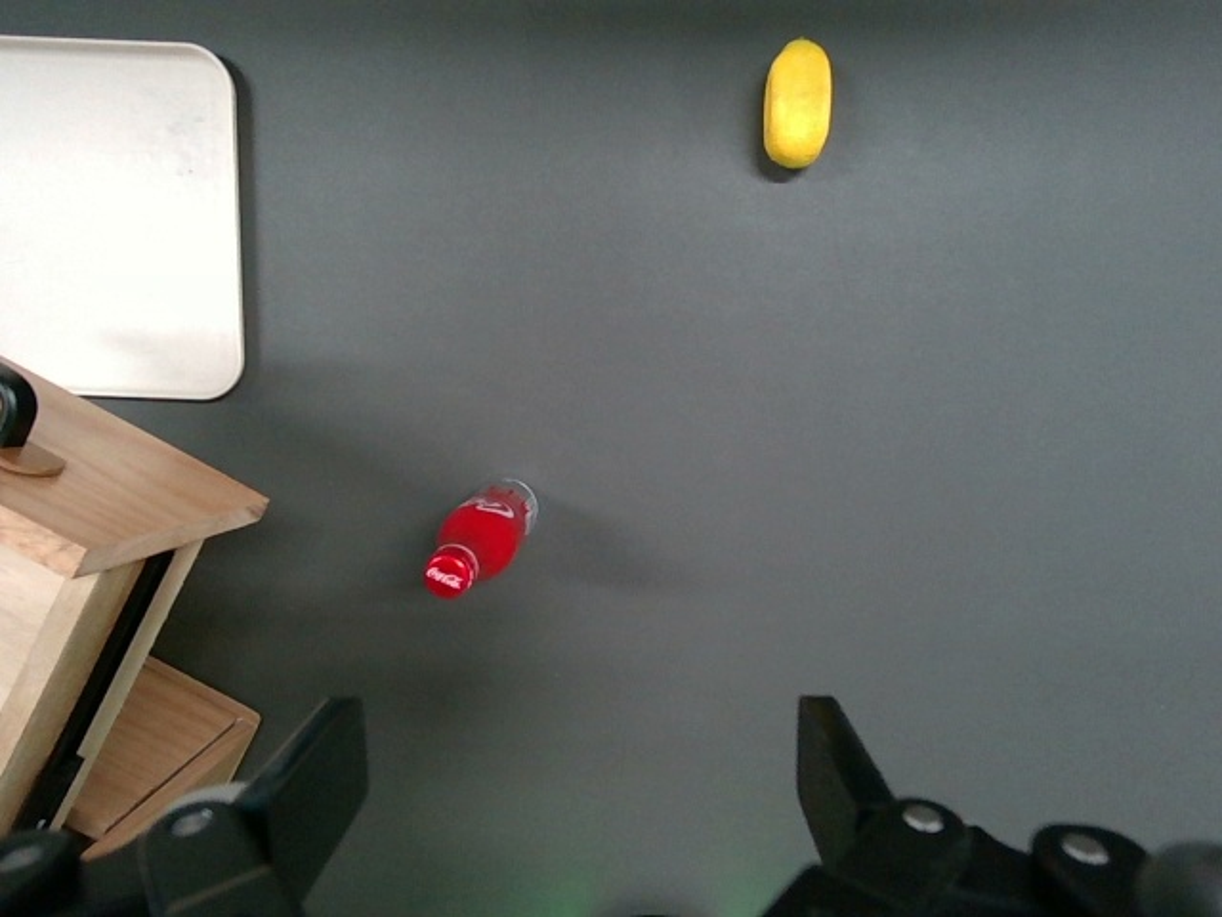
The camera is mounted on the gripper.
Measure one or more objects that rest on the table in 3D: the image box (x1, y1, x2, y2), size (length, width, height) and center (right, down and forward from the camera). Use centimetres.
1. red coca-cola bottle: [424, 480, 538, 598]; [4.9, 4.0, 18.0]; [-8.2, 4.6, 51.8] cm

